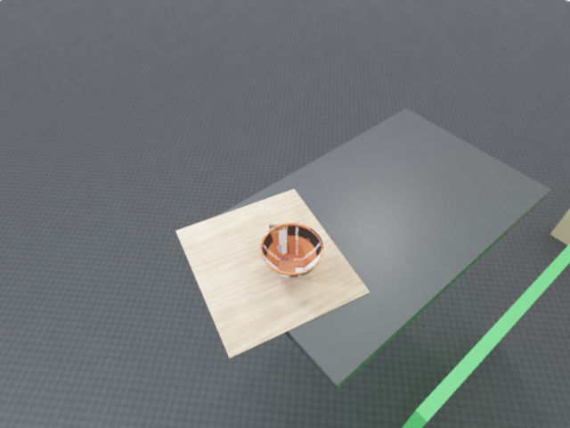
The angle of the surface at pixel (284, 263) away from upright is 89°.
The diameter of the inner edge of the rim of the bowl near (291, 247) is 0.141 m.
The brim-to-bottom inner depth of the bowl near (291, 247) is 0.072 m.
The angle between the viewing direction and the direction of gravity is 42°.
